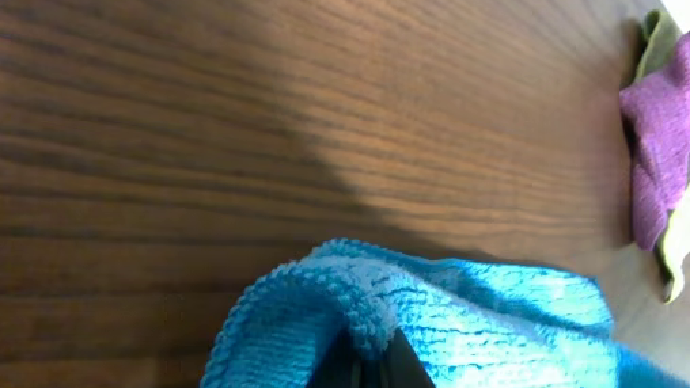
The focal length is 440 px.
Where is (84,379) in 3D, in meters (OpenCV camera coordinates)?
(-0.056, 0.040, 0.096)

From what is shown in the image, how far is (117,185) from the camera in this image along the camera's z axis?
0.337ft

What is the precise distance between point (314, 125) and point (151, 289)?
2.66 inches

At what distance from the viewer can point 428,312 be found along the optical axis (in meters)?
0.125

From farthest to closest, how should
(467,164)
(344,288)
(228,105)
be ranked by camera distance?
(467,164)
(228,105)
(344,288)

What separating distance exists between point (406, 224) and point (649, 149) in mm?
286

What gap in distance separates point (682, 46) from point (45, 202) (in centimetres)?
45.9

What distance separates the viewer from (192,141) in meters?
0.115

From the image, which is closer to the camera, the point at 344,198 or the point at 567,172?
the point at 344,198

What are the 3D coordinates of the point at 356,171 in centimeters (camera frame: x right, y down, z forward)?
(0.4, -0.8, 15.3)

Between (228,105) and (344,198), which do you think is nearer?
(228,105)

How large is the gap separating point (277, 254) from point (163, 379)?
43 millimetres

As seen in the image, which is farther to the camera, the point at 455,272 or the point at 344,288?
the point at 455,272

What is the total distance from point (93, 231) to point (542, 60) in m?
0.254

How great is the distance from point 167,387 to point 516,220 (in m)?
0.181

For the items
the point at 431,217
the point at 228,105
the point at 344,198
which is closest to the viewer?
the point at 228,105

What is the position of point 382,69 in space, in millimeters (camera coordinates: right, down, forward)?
(14, -47, 165)

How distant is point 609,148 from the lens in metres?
0.333

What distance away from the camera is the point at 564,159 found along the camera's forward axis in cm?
27.3

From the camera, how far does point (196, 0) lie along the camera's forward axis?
11.8 centimetres

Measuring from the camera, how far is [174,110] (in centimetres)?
11.3

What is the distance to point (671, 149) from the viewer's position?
0.339m

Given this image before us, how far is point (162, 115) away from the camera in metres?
0.110
